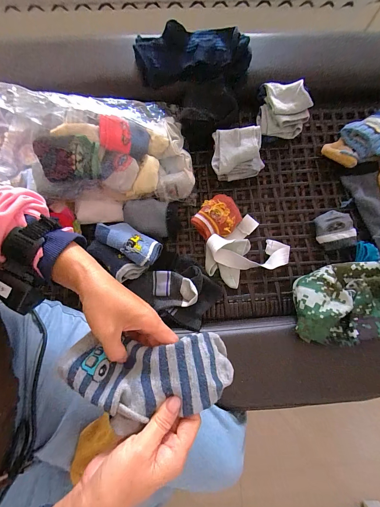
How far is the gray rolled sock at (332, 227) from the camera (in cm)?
51.4
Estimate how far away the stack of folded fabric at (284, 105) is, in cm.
52.9
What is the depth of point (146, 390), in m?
0.238
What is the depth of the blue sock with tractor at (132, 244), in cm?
44.6
